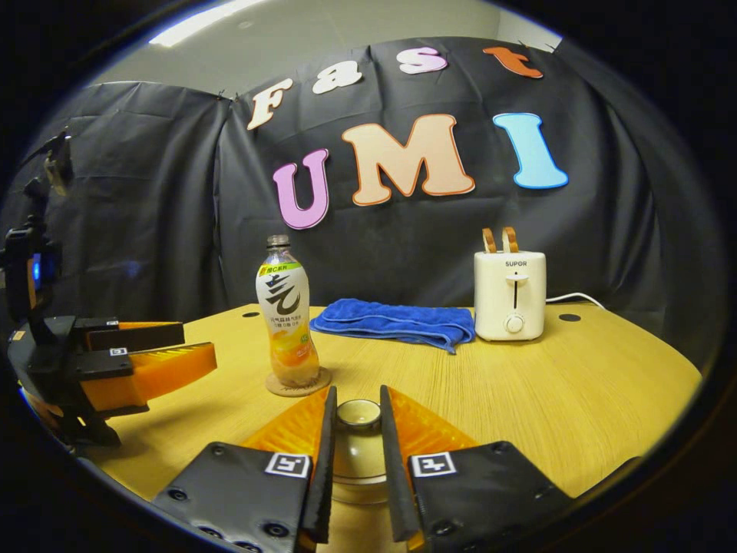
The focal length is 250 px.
What is the distance between the camera and the bottle at (287, 315)?
(a) 3.7 cm
(b) 7.1 cm
(c) 13.5 cm
(d) 25.8 cm
d
How far away does the folded blue towel at (397, 321) sit from the point where this was shot?
(a) 48.2 cm
(b) 23.8 cm
(c) 5.8 cm
(d) 11.7 cm
a
Please tell me the depth of the teacup lid at (359, 445) as seen from the camera.
(a) 15.6 cm
(b) 9.5 cm
b
Give me the range from the camera to the white toaster at (509, 296).
(a) 36.3 cm
(b) 67.2 cm
a
please estimate depth for point (470, 341)
(a) 40.8 cm
(b) 10.4 cm
(c) 20.6 cm
a
